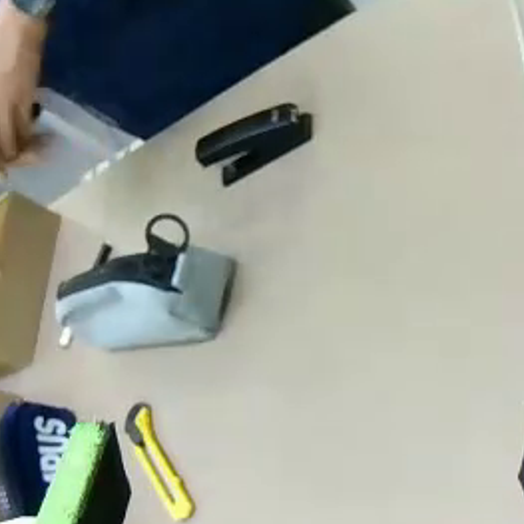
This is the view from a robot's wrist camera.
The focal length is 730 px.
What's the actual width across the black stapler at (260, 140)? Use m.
0.050 m
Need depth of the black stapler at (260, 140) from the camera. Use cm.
69.5 cm
